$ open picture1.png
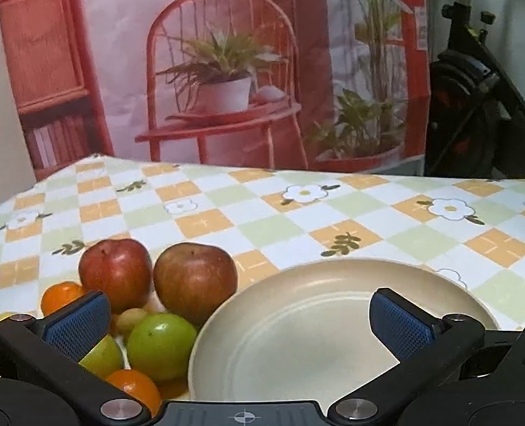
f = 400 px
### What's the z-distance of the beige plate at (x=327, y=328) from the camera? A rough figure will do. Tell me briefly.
It's 0.28 m away.

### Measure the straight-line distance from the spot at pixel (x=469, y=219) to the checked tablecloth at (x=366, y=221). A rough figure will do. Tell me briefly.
0.12 m

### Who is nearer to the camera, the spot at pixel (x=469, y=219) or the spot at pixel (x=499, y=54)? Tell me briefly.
That would be the spot at pixel (x=469, y=219).

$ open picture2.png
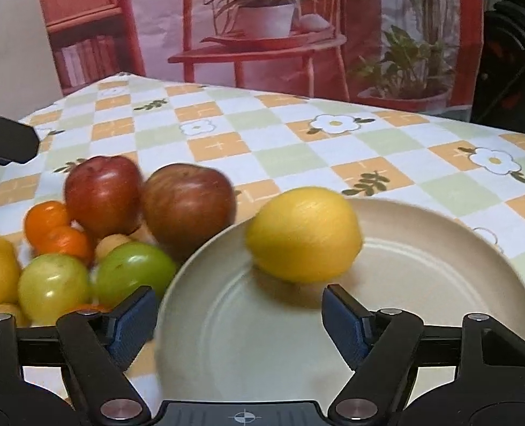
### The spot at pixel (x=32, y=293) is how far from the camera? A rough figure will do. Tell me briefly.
About 0.20 m.

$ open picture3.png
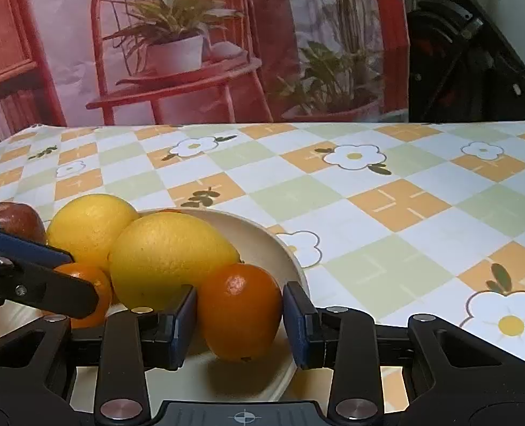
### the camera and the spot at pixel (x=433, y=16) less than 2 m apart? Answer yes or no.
yes

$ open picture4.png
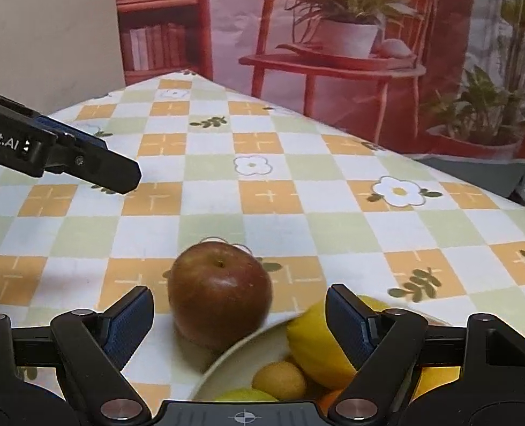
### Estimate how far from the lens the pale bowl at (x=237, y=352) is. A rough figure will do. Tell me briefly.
The camera is 0.21 m from the pale bowl at (x=237, y=352).

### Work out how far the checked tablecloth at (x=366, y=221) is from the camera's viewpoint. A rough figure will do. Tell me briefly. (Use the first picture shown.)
About 0.43 m from the camera.

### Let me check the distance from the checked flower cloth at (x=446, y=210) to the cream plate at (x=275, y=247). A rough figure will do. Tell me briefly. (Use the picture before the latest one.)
Roughly 0.13 m.

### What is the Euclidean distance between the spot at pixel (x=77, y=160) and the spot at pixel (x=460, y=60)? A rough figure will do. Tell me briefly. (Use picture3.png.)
The distance is about 1.10 m.

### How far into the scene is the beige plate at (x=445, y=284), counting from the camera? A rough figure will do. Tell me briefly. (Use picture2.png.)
Close to 0.22 m.

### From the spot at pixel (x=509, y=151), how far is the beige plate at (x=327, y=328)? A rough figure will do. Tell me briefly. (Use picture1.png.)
Just about 1.20 m.

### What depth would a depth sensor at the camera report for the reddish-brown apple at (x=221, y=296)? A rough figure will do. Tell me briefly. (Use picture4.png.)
Close to 0.21 m.

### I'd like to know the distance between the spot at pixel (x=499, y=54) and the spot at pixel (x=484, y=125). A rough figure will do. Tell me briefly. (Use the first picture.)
I'd say 0.40 m.

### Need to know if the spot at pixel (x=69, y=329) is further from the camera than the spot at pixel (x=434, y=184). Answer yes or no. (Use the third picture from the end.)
no

